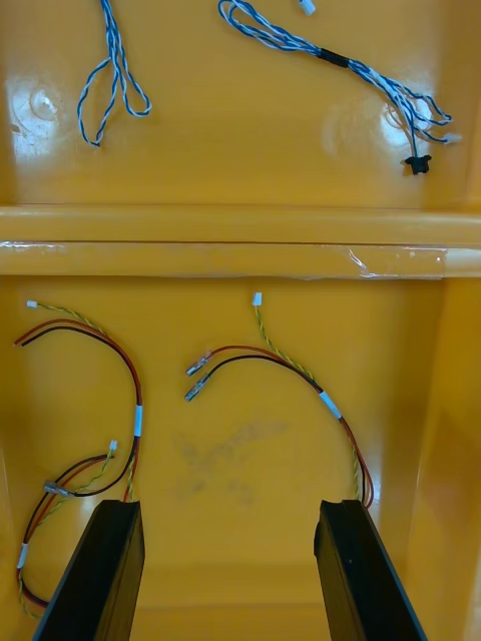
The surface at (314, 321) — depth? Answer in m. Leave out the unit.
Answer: 0.262
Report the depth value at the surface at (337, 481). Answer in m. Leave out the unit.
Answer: 0.292
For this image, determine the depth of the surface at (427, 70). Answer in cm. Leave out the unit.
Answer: 22.8
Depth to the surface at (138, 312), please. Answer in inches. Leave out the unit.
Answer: 10.0
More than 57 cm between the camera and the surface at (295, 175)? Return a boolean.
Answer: False
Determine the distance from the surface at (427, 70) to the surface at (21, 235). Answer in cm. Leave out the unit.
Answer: 24.1
